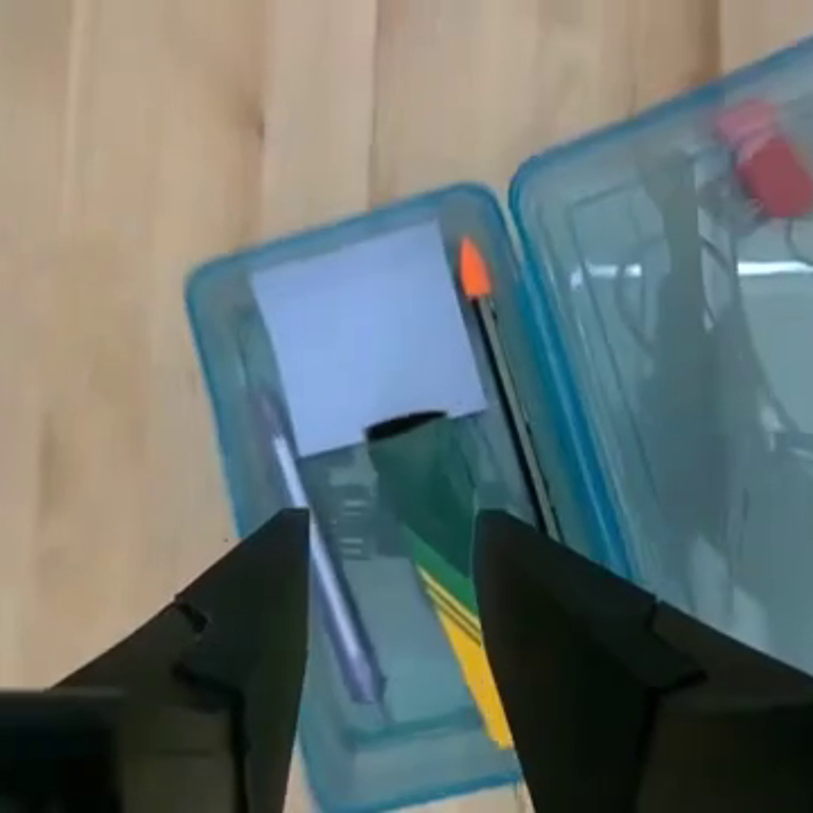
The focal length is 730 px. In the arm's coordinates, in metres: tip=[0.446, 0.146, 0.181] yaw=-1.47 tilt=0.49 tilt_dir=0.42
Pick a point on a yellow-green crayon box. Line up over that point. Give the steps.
Yellow-green crayon box: at (439, 529)
Spot straight below the gripper: (429, 511)
Error right in the picture ~ 0.002 m
Error up in the picture ~ -0.005 m
Picture right, in the arm's axes = (cos(yaw), sin(yaw)) = (cos(-1.47), sin(-1.47)) = (0.101, -0.995)
Picture up, in the arm's axes = (-sin(yaw), cos(yaw)) = (0.995, 0.101)
Move = error right * picture right + error up * picture up = 0.002 * (0.101, -0.995) + (-0.005) * (0.995, 0.101) = (-0.005, -0.002) m
Target = tip + move = (0.446, 0.146) + (-0.005, -0.002) = (0.441, 0.144) m
Distance to move = sqrt((-0.005)**2 + (-0.002)**2) = 0.005 m
Lined up before the move (within 0.02 m)? 0.005 < 0.02, so yes
